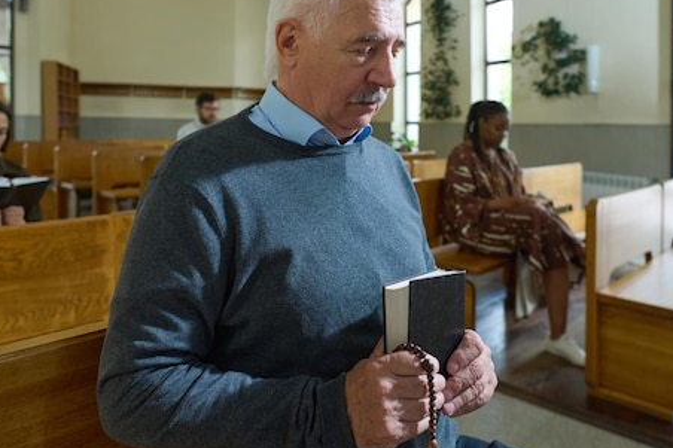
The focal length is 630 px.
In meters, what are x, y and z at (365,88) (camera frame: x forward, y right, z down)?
(1.03, 0.05, -0.22)

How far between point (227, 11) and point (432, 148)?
4200 millimetres

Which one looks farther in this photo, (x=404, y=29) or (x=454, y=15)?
(x=454, y=15)

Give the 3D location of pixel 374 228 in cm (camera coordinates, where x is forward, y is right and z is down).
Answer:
(102, 6, 1)

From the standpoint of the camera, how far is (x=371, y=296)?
95cm

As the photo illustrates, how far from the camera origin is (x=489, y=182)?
3.19 metres

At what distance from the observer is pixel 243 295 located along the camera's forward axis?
2.92 ft

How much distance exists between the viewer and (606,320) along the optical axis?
2450mm

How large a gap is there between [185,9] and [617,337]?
8727mm

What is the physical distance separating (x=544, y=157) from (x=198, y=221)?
599 cm

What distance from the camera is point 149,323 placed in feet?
2.68

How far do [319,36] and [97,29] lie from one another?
357 inches

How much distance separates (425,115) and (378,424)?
7328 mm

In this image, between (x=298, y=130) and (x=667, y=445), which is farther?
(x=667, y=445)

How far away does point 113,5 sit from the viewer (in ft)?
29.8

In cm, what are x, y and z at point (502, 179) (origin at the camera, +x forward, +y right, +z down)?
(324, 85, -23)

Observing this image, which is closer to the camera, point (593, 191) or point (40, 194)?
point (40, 194)

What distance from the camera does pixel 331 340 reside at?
0.91 m

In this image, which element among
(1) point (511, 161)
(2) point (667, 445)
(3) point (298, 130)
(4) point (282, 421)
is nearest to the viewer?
(4) point (282, 421)

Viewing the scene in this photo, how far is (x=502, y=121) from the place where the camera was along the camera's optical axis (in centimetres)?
317

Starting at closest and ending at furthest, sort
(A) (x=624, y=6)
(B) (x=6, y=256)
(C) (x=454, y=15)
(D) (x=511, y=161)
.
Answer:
1. (B) (x=6, y=256)
2. (D) (x=511, y=161)
3. (A) (x=624, y=6)
4. (C) (x=454, y=15)

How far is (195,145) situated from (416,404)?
1.60 ft

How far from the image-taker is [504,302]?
12.1ft
